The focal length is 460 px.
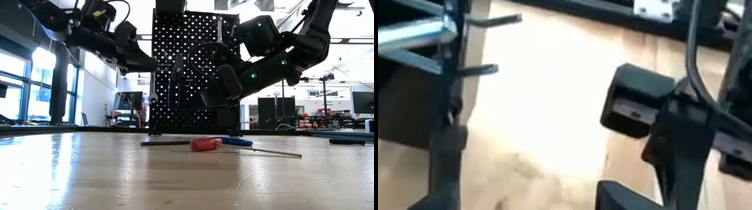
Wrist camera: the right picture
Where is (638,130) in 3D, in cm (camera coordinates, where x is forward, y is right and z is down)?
(30.7, 4.6, 1.7)

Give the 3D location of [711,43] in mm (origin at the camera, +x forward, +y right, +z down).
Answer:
(624, 182, -77)

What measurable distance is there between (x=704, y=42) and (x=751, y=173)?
353 millimetres

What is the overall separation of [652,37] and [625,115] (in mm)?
347

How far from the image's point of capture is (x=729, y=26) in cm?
63.7

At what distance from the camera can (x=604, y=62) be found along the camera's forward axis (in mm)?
549

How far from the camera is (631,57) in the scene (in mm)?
568

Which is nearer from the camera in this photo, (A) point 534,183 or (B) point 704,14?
(A) point 534,183

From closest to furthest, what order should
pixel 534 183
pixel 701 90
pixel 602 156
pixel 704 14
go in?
pixel 701 90
pixel 534 183
pixel 602 156
pixel 704 14

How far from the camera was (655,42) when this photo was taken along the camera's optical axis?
0.616 metres

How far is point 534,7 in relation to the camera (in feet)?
2.067

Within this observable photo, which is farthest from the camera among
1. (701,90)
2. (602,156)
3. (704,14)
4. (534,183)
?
(704,14)

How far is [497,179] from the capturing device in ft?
1.178

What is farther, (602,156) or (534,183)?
(602,156)

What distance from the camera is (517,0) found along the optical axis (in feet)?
2.080

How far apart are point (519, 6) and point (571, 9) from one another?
0.226 feet

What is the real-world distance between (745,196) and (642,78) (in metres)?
0.197

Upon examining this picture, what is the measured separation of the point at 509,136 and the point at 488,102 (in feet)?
0.172

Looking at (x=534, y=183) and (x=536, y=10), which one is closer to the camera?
(x=534, y=183)

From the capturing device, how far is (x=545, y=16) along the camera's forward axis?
616mm

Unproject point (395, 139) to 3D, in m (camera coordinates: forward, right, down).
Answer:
(0.358, -0.136, 0.028)

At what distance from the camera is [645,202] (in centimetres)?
9.5

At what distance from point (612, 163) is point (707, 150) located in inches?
6.03
